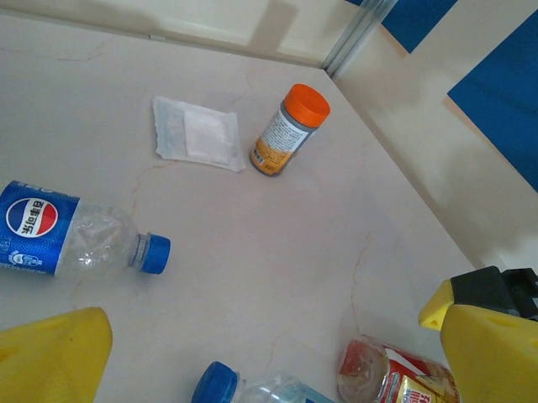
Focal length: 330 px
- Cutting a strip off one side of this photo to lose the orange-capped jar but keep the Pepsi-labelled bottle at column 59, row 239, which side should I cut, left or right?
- Right.
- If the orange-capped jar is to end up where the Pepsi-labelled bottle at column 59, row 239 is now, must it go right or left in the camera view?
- Left.
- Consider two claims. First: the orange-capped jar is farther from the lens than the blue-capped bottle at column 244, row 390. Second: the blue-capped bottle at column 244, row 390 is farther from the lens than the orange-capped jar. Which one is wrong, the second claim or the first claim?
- The second claim.
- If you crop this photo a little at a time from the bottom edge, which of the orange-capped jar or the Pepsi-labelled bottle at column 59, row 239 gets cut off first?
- The Pepsi-labelled bottle.
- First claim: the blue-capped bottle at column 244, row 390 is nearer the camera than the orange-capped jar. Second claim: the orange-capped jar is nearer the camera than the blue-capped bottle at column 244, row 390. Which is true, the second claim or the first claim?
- The first claim.
